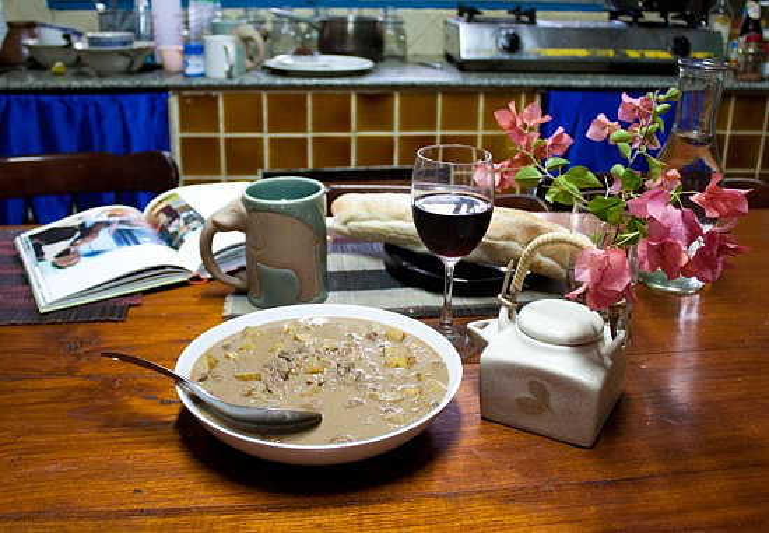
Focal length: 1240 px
### For my lab report, what is the width of the baguette at (488, 252)?
About 0.3 ft

### What's your best estimate of how long the white ceramic bowl at (316, 449) is?
About 0.7 ft

### Farther one, the glass vase at (692, 150) or the white ceramic bowl at (316, 449)?
The glass vase

### which one closer to camera, the silver spoon at (231, 410) or the striped cloth at (394, 287)?
The silver spoon

### Give the 3D distance separating the baguette at (488, 252) and the striped cloth at (394, 287).
About 0.3 ft

### wondering how long the glass vase at (692, 150) is
About 0.8 ft

### what depth is the baguette at (488, 252) at
About 4.3 ft

